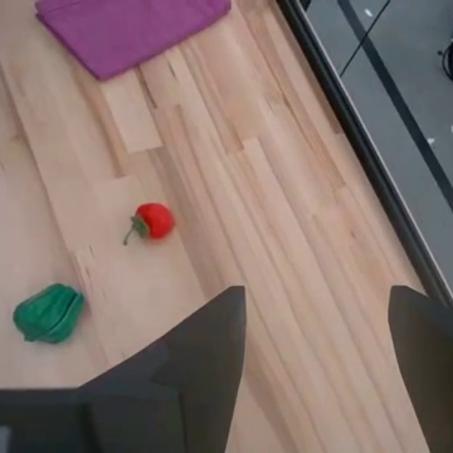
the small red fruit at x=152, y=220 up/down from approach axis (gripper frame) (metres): down 0.086
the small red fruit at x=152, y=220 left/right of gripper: left
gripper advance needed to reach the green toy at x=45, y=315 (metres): 0.213
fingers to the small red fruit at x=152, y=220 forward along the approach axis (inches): 12.0
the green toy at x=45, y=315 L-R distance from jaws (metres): left 0.223
